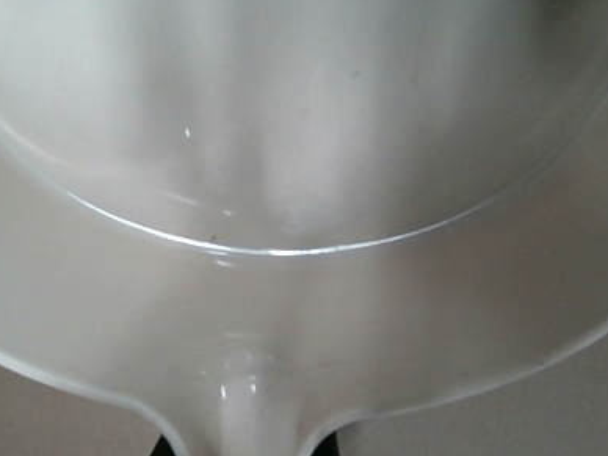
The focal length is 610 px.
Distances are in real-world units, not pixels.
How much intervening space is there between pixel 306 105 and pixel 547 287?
0.271ft

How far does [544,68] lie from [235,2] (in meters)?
0.09

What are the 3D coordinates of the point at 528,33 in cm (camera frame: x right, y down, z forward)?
(6.2, -5.3, 17.0)

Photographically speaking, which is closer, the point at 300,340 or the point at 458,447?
the point at 300,340

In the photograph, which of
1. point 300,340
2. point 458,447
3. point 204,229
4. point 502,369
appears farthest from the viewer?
point 458,447

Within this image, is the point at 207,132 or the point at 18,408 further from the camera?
the point at 18,408

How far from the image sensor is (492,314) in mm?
160

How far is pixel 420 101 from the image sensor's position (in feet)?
0.58

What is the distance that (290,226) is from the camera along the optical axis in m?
0.19

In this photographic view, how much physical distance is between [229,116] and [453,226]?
75 mm

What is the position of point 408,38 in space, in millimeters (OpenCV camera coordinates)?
(29, -52, 171)

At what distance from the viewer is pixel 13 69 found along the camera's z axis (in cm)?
17.2

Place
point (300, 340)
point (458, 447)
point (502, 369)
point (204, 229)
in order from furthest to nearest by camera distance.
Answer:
point (458, 447) → point (204, 229) → point (300, 340) → point (502, 369)

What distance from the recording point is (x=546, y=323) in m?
0.15

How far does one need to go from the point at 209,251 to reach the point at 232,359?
1.63 inches

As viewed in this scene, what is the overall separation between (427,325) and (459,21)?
0.274ft

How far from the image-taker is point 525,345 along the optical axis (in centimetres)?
14.9

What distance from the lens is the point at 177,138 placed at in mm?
182

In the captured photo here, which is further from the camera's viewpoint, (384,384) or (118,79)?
(118,79)

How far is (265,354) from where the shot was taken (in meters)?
0.16

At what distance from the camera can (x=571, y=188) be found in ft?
0.56

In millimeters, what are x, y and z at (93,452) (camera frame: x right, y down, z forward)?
(-79, 85, 223)

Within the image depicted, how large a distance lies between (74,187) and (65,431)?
0.10m
